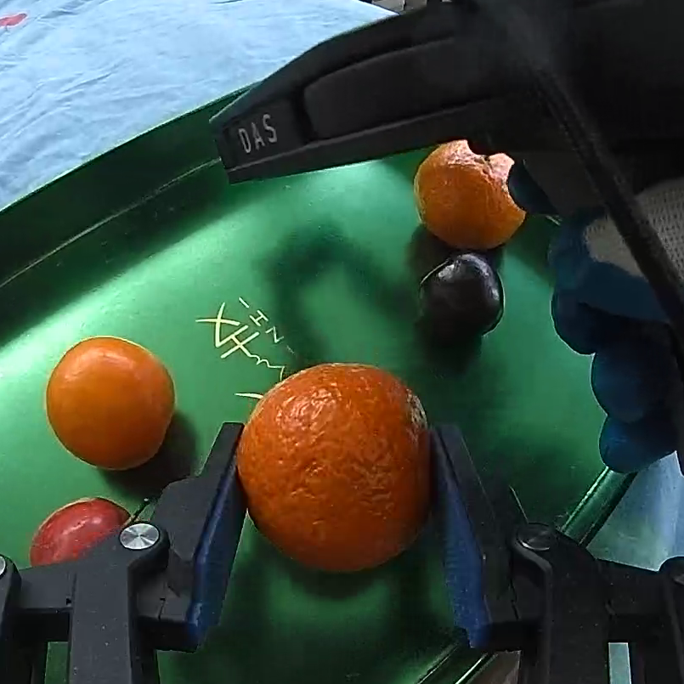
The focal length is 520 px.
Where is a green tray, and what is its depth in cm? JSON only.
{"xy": [248, 284], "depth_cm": 19.5}
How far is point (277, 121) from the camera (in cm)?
8.9
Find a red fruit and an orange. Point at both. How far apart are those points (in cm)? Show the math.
Red fruit: at (78, 525), depth ~ 10.9 cm
Orange: at (333, 449), depth ~ 9.0 cm
Gap across the image ~ 6.9 cm
Depth gap = 10.9 - 9.0 = 1.9 cm
Distance = sqrt(gap across the image**2 + depth gap**2) = sqrt(6.9**2 + 1.9**2) = 7.2 cm
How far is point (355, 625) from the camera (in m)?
0.122
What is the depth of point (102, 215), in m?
0.213
